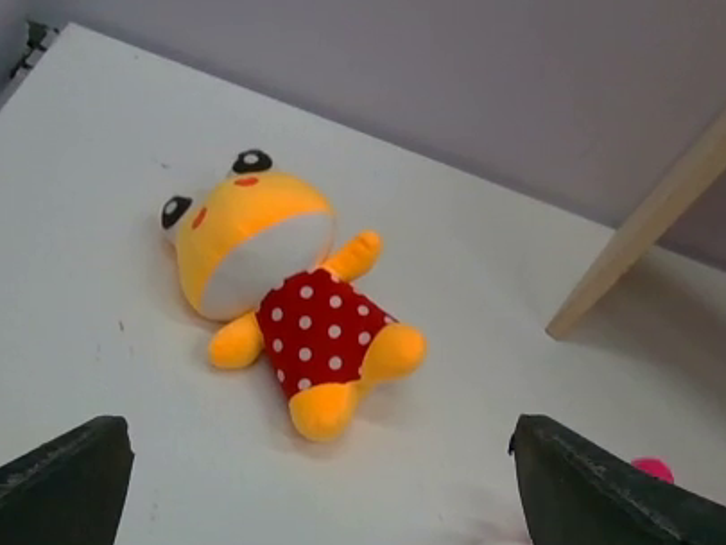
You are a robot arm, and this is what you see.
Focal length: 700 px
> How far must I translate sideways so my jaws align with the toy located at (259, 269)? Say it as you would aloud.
left five centimetres
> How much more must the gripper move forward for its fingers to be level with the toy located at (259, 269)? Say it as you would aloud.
twenty-four centimetres
